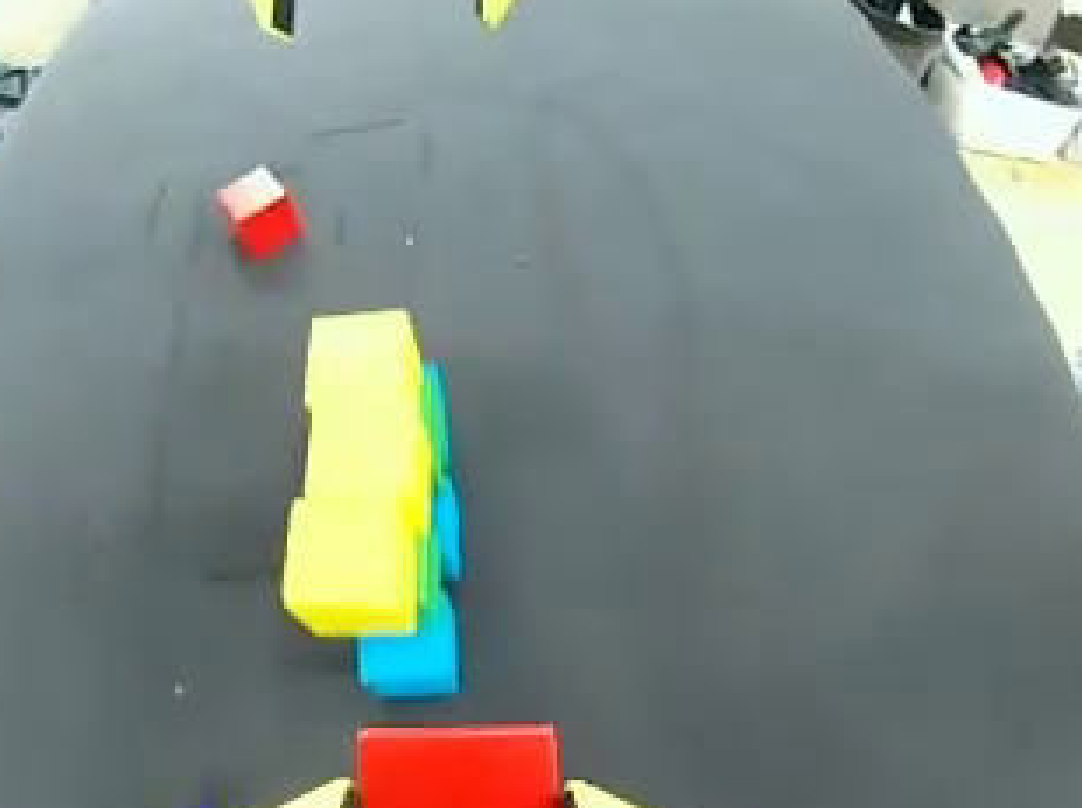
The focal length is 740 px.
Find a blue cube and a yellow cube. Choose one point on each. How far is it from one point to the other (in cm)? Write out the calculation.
Blue cube: at (404, 669), depth: about 24.0 cm
Yellow cube: at (348, 550), depth: about 19.3 cm
Difference in the image plane: about 4.3 cm
Depth difference = 24.0 - 19.3 = 4.7 cm
Distance = sqrt(difference in the image plane^2 + depth difference^2) = sqrt(4.3^2 + 4.7^2) = 6.4 cm
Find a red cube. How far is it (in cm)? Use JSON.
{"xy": [257, 201], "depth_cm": 33.4}
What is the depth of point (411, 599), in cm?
19.4
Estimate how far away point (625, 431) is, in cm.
29.8
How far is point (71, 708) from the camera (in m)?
0.275
